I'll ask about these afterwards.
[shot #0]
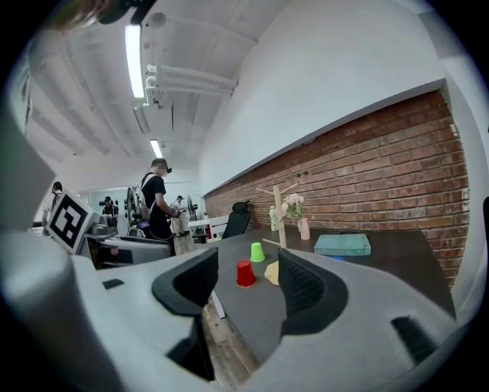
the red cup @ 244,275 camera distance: 355 millimeters
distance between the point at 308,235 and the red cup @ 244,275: 496 millimeters
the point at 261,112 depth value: 1045 millimeters
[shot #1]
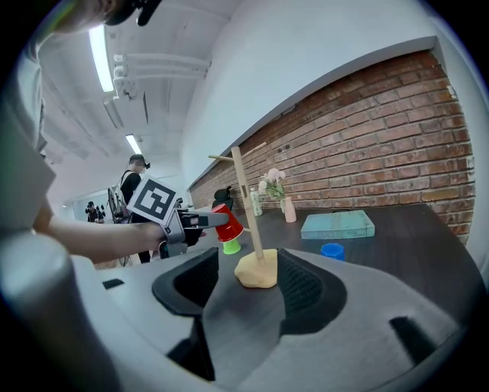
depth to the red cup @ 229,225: 259 millimeters
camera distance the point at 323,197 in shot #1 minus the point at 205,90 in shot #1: -707 millimeters
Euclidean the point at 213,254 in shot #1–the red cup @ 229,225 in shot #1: 164 millimeters
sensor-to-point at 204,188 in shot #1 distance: 2528 millimeters
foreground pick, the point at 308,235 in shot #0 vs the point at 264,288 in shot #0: the point at 264,288 in shot #0
